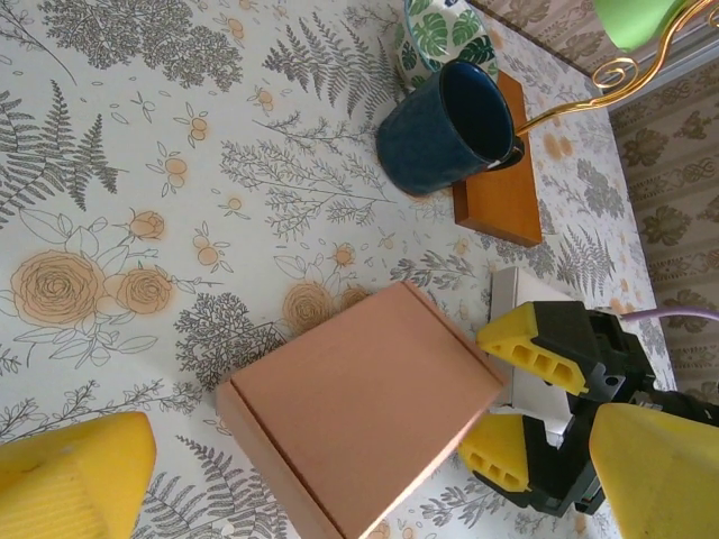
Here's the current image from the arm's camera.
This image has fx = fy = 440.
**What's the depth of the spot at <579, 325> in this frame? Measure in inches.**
9.7 inches.

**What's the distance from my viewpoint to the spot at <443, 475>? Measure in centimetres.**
34.5 centimetres.

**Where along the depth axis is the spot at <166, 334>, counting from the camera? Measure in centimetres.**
25.2 centimetres.

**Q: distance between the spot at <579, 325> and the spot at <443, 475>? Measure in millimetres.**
174 millimetres.

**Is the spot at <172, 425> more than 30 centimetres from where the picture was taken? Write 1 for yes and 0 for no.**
0

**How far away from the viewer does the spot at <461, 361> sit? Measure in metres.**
0.283 metres.

